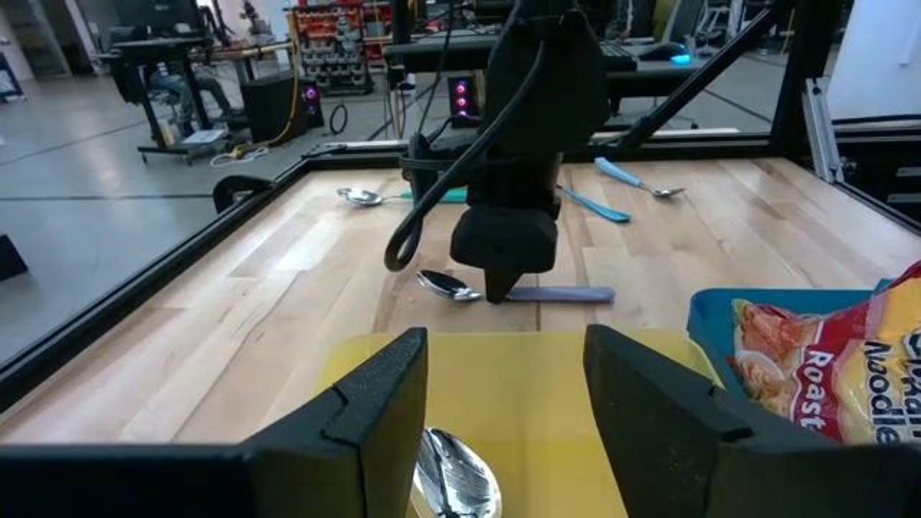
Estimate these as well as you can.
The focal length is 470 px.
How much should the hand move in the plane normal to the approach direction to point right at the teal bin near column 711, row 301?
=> Shift 130 millimeters right and 55 millimeters down.
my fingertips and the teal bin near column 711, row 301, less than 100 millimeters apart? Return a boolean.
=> false
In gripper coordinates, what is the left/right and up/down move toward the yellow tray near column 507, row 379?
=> Move 14 millimeters right and 99 millimeters down.
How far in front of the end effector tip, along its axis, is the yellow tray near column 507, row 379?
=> Still 134 millimeters.
